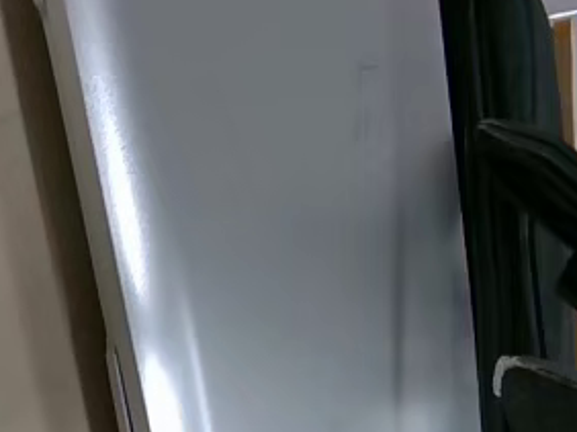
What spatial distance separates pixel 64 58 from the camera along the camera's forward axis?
0.332 ft

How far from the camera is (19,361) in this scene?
106 mm

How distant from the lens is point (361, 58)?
0.220 m

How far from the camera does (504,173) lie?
12.25 inches

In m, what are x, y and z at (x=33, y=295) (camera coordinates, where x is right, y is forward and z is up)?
(-0.036, 0.110, -0.011)

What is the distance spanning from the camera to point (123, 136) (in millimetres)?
108

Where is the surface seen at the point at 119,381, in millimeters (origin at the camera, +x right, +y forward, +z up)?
(-24, 112, -23)

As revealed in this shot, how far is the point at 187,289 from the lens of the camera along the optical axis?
0.391 ft

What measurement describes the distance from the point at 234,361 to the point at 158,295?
0.024 metres

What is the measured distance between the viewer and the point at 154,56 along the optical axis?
0.115 metres

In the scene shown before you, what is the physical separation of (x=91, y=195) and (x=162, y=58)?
0.024m

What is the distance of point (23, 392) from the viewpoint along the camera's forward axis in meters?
0.106

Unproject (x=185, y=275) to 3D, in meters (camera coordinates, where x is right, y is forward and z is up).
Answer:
(-0.015, 0.119, -0.009)

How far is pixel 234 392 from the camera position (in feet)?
0.427
